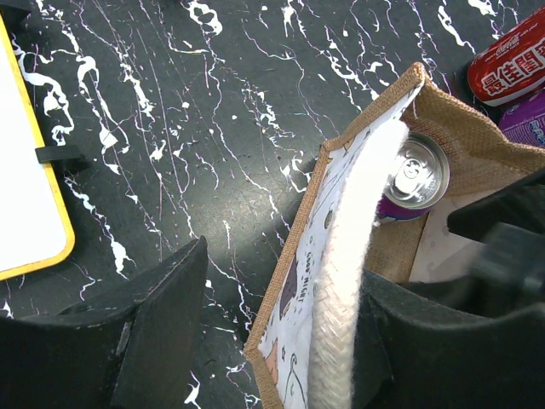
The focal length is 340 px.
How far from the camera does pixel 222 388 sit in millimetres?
297

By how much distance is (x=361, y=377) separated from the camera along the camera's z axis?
3.36 inches

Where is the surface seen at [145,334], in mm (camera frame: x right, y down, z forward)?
(-29, 30, 79)

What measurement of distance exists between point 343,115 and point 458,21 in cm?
18.5

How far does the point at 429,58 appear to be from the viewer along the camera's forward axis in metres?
0.365

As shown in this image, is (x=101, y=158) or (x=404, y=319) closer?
(x=404, y=319)

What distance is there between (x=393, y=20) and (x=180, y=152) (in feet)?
0.906

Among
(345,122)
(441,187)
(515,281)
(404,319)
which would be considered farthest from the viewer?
(345,122)

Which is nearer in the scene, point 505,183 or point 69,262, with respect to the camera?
point 505,183

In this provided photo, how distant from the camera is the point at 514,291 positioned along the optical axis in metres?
0.091

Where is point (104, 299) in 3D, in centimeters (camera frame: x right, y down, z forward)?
(-4.0, 2.3, 8.2)

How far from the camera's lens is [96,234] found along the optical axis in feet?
0.981

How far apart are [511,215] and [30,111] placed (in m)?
0.363

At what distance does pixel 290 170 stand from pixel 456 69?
22.4cm

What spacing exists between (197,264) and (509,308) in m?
0.103

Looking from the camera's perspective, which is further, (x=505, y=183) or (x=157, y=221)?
(x=157, y=221)

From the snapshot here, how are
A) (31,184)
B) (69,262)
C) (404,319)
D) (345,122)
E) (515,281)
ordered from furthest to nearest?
(345,122) > (69,262) > (31,184) > (515,281) > (404,319)

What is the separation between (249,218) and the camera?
1.045 ft

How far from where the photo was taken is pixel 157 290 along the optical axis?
0.089 metres

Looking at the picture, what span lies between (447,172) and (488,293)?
0.143 m

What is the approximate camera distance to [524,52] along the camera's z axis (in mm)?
298

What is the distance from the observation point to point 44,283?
28.9 cm

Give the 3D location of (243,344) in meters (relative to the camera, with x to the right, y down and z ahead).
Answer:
(-0.021, 0.126, 0.304)
